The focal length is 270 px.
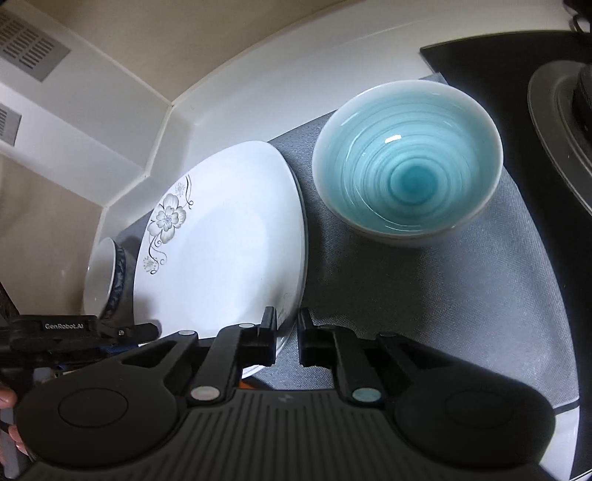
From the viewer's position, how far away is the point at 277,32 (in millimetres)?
288

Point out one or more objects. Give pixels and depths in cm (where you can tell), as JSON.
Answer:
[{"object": "white counter wall", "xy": [155, 122], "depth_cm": 36.0}, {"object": "turquoise bowl", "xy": [407, 167], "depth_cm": 18.6}, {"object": "pan", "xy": [559, 122]}]

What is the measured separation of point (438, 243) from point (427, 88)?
109 mm

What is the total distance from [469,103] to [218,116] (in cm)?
36.1

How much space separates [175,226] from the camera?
0.967ft

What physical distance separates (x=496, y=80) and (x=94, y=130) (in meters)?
0.455

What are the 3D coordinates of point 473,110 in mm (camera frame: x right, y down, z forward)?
(115, -85, 128)

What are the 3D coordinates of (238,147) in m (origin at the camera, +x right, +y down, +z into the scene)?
(-0.048, -0.096, 0.253)

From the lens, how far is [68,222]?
1.106ft

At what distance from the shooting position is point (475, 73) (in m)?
0.176

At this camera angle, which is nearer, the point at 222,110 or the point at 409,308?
the point at 409,308

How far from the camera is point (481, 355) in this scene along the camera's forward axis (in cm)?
12.2

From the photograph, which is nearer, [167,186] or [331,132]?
[331,132]

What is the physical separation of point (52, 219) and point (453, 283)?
1.637 feet

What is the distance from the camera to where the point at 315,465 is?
0.036 metres

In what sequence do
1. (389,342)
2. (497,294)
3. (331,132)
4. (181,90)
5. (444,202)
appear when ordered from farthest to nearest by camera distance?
(181,90), (331,132), (444,202), (497,294), (389,342)

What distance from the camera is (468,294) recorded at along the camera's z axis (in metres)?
0.139

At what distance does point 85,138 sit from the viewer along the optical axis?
0.266m
